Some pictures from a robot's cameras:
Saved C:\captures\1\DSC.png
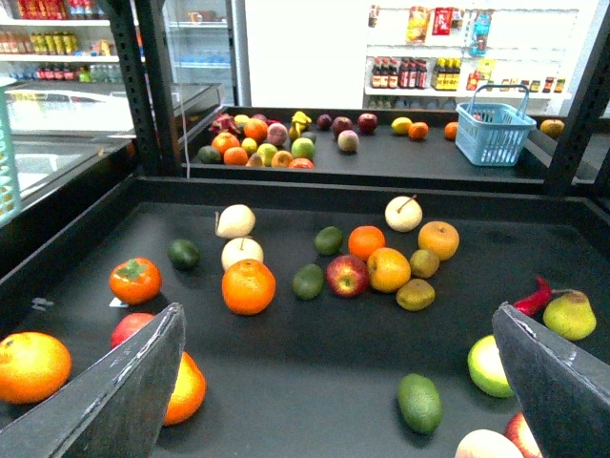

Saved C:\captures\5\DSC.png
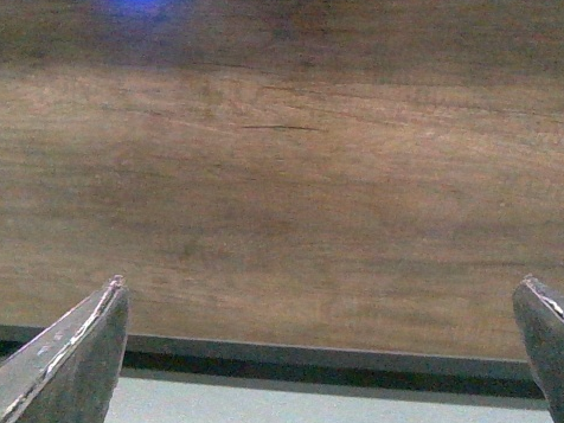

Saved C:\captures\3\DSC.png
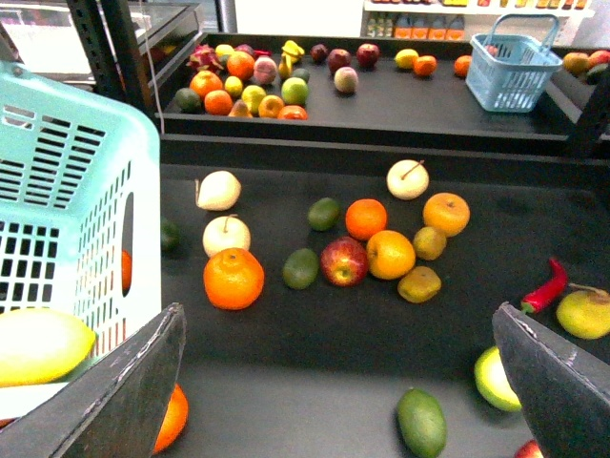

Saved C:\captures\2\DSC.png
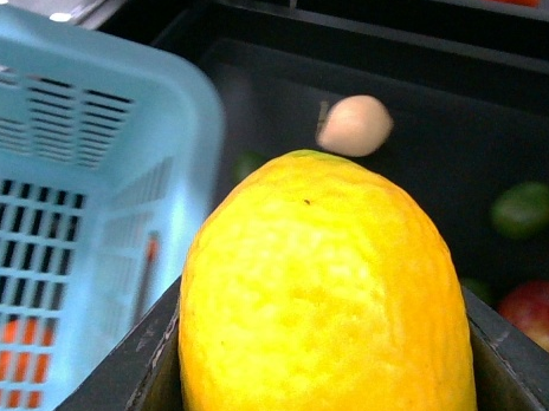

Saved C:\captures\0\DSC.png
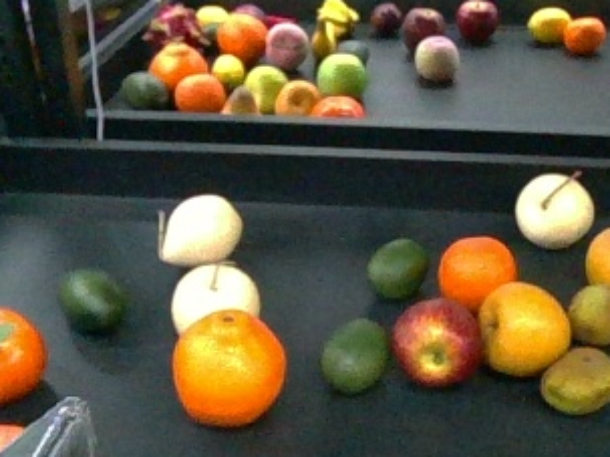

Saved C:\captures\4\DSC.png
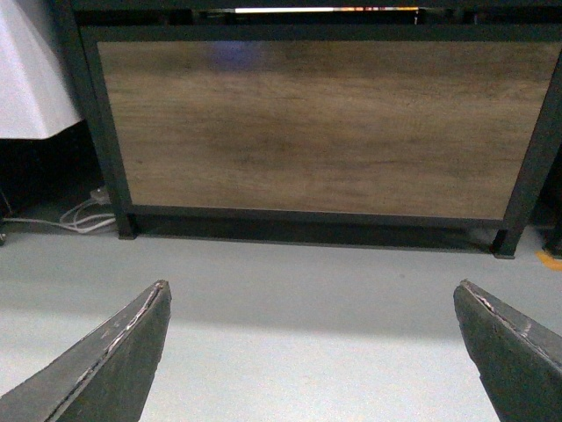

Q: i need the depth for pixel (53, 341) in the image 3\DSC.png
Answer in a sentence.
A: The photo places pixel (53, 341) in the image 3\DSC.png at a depth of 353 millimetres.
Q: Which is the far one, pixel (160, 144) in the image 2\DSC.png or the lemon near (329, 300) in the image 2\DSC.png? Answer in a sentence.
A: Measured from the camera, the farther of pixel (160, 144) in the image 2\DSC.png and the lemon near (329, 300) in the image 2\DSC.png is pixel (160, 144) in the image 2\DSC.png.
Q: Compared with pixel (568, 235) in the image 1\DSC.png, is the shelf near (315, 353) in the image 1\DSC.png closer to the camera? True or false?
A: true
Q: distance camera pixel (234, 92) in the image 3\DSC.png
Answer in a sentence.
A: Along the camera's viewing axis, pixel (234, 92) in the image 3\DSC.png is 1258 millimetres out.
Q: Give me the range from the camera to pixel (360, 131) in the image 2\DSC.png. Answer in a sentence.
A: The photo places pixel (360, 131) in the image 2\DSC.png at a depth of 622 millimetres.
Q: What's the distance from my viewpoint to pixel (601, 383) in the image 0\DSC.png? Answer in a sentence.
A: Pixel (601, 383) in the image 0\DSC.png sits 684 millimetres from the camera.
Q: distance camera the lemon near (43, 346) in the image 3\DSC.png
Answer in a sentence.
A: The range from the camera to the lemon near (43, 346) in the image 3\DSC.png is 347 millimetres.
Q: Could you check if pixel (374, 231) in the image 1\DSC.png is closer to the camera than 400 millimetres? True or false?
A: false
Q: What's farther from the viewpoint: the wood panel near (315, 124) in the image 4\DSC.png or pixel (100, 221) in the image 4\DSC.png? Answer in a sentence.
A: Checking the wood panel near (315, 124) in the image 4\DSC.png against pixel (100, 221) in the image 4\DSC.png, the farther from the camera turns out to be pixel (100, 221) in the image 4\DSC.png.
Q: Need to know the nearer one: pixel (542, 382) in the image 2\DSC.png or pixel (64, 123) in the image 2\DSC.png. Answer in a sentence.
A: Comparing pixel (542, 382) in the image 2\DSC.png and pixel (64, 123) in the image 2\DSC.png, the smaller distance from the camera belongs to pixel (542, 382) in the image 2\DSC.png.
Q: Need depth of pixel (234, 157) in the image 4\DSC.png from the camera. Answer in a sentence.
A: The camera is separated from pixel (234, 157) in the image 4\DSC.png by 880 millimetres.
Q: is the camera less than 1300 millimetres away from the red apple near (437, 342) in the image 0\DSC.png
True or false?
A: true
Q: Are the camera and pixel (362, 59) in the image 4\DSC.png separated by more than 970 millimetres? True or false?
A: false
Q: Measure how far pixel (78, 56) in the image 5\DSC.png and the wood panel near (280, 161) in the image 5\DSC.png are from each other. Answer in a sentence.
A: distance from pixel (78, 56) in the image 5\DSC.png to the wood panel near (280, 161) in the image 5\DSC.png is roughly 214 millimetres
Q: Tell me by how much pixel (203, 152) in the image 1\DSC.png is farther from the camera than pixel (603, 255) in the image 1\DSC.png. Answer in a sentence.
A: The depth of pixel (203, 152) in the image 1\DSC.png exceeds that of pixel (603, 255) in the image 1\DSC.png by 539 millimetres.
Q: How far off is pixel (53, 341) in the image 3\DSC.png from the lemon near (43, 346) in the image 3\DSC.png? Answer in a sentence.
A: distance from the lemon near (43, 346) in the image 3\DSC.png to pixel (53, 341) in the image 3\DSC.png is roughly 8 millimetres
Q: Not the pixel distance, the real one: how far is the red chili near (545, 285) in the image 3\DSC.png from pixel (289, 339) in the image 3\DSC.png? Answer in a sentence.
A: Pixel (289, 339) in the image 3\DSC.png lies at a distance from the red chili near (545, 285) in the image 3\DSC.png of about 468 millimetres.
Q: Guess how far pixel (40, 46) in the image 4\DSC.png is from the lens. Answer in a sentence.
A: Along the camera's viewing axis, pixel (40, 46) in the image 4\DSC.png is 783 millimetres out.
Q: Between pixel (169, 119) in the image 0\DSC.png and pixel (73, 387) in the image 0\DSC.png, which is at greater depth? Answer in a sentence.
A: Between pixel (73, 387) in the image 0\DSC.png and pixel (169, 119) in the image 0\DSC.png, the one that lies farther from the camera is pixel (169, 119) in the image 0\DSC.png.
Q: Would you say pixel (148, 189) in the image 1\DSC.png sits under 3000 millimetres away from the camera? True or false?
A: true
